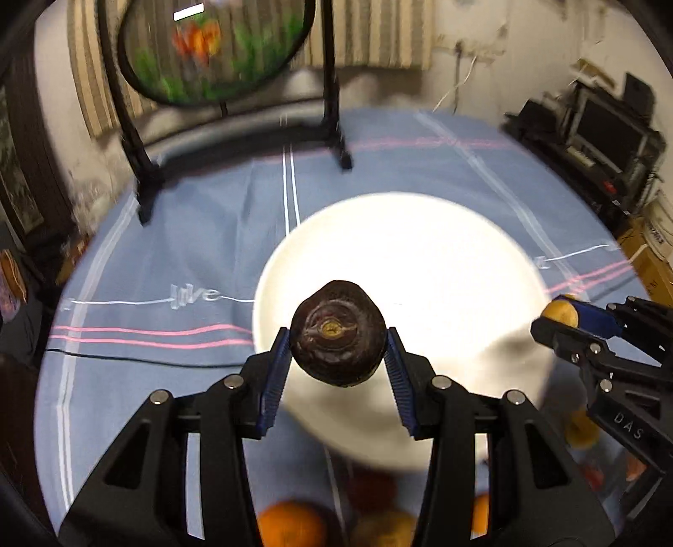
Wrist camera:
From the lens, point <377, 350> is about 4.1 inches away.
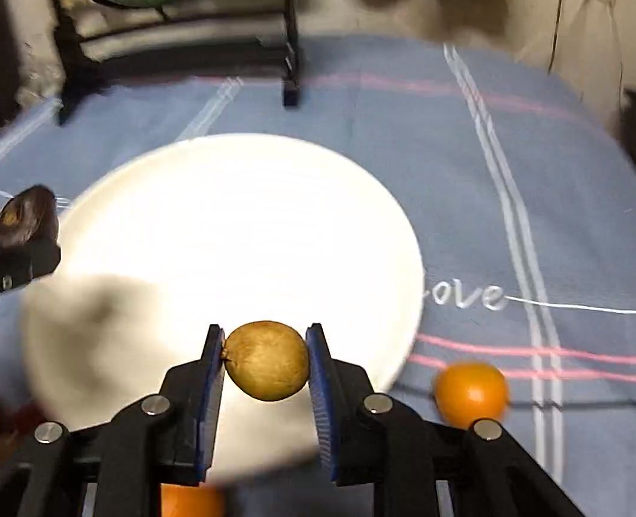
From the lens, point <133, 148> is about 13.1 inches away.
